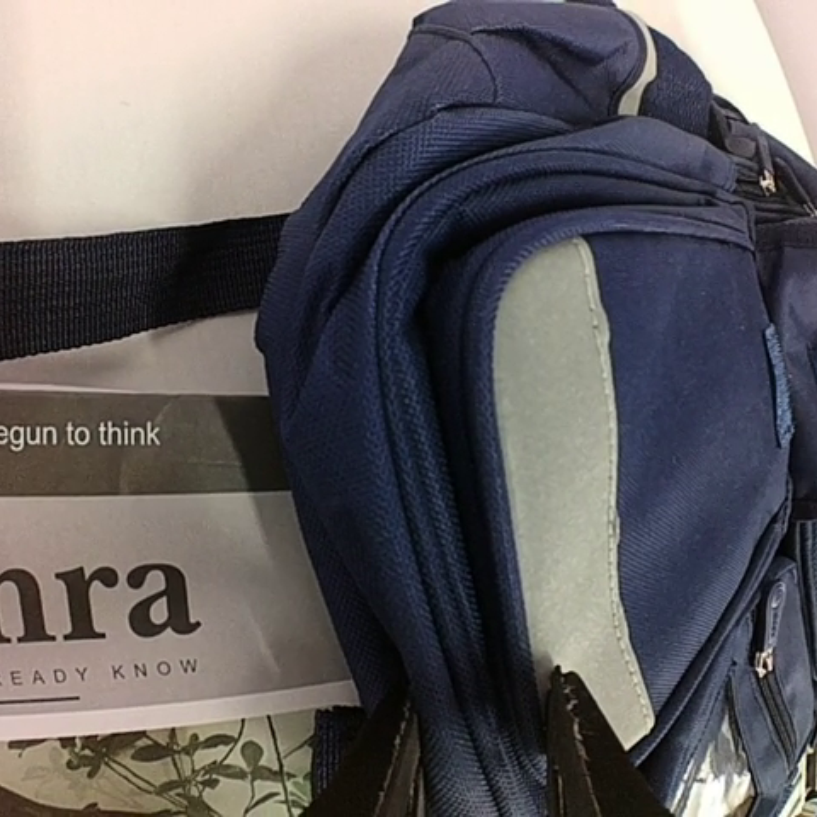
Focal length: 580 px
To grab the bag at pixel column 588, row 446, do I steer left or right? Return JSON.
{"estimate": "right"}

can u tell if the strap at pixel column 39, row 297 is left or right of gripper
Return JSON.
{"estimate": "left"}

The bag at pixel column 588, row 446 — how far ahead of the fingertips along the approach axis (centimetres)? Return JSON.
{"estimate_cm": 2.3}

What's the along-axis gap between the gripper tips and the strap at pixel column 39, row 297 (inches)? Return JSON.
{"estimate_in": 1.6}

